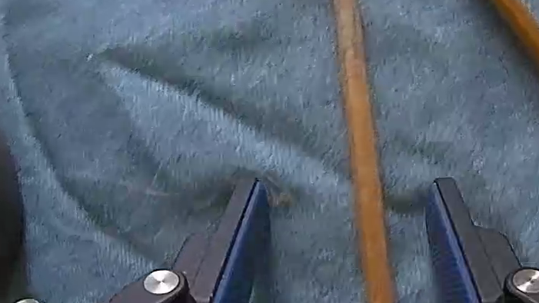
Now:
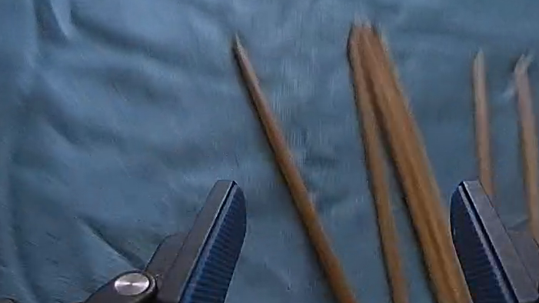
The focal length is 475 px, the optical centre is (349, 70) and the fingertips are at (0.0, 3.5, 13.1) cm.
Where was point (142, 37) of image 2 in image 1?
out of view
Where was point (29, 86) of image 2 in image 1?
out of view
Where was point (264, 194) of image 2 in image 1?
out of view
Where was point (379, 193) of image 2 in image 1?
out of view
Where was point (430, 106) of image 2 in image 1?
out of view
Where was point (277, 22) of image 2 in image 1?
out of view
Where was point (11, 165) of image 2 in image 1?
[6, 33]
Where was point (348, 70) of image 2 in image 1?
out of view
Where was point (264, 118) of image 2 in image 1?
out of view
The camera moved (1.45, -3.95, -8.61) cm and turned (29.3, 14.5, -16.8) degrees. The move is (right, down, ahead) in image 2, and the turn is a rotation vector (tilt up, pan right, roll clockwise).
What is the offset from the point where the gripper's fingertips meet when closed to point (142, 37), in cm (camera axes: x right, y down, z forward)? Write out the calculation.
Same point in image 1: out of view, so can't triangulate
Depth ≈ 27.4 cm
Right of the camera ≈ -12.9 cm
Down from the camera ≈ -2.0 cm
From the fingertips = (right, down, depth) − fingertips = (-12.9, -2.0, 27.4) − (0.0, 3.5, 13.1) = (-12.9, -5.5, 14.3) cm
Would the fingertips close on that exact spot? no
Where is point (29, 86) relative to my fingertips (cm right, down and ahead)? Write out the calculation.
Same point in image 1: out of view, so can't triangulate
Depth ≈ 21.9 cm
Right of the camera ≈ -17.8 cm
Down from the camera ≈ 0.9 cm
From the fingertips = (right, down, depth) − fingertips = (-17.8, 0.9, 21.9) − (0.0, 3.5, 13.1) = (-17.8, -2.6, 8.8) cm
Would the fingertips close on that exact spot? no
